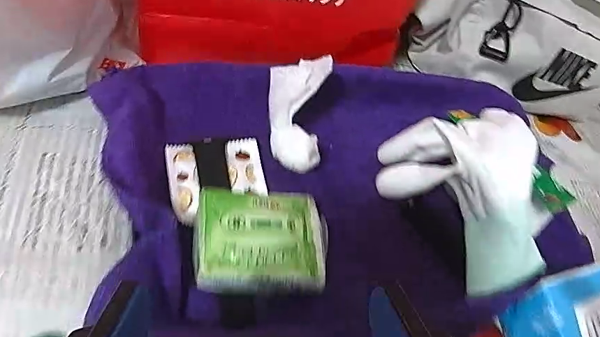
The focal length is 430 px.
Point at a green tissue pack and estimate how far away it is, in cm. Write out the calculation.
Location: (253, 243)
Edge pixels: (194, 240), (323, 240)
Span in pixels = 323 - 194 = 129 px
Physical span ≈ 7.5 cm
Depth = focal length · physical span / span in pixels = 430 · 7.5 / 129 = 25.0 cm
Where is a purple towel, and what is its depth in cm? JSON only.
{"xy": [152, 108], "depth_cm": 28.5}
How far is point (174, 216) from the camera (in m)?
0.236
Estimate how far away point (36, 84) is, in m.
0.272
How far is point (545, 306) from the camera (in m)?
0.212
